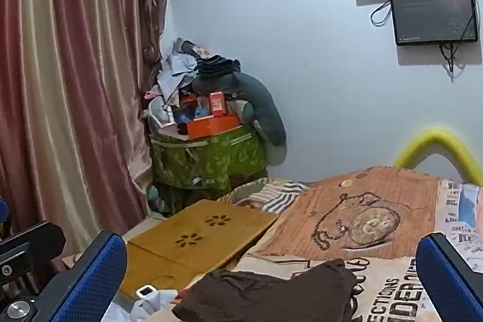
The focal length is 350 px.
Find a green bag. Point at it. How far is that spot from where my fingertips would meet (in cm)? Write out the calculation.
Where the fingertips would meet: pixel (272, 238), depth: about 12.9 cm
Green bag: pixel (203, 163), depth: about 180.8 cm
Ahead = object depth - fingertip depth = 180.8 - 12.9 = 167.9 cm
Right of the fingertips: about -34.8 cm
Down from the fingertips: about 6.5 cm
Distance = sqrt(ahead^2 + right^2 + down^2) = sqrt(167.9^2 + (-34.8)^2 + 6.5^2) = 171.6 cm
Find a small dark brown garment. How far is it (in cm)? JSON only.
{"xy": [306, 311], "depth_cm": 47.1}
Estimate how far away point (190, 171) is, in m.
1.877
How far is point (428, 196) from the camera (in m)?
0.861
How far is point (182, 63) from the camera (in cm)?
208.8
